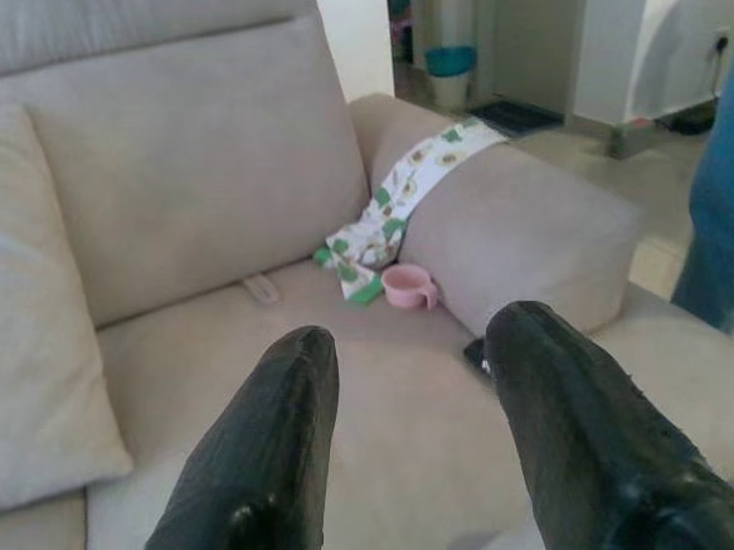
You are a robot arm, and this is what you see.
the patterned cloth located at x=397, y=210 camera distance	34.6 in.
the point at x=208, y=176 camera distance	34.1 in.
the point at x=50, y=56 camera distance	29.8 in.
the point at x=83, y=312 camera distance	26.4 in.
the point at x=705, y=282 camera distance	40.3 in.
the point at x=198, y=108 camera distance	33.5 in.
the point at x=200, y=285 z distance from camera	35.4 in.
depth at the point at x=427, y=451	23.9 in.
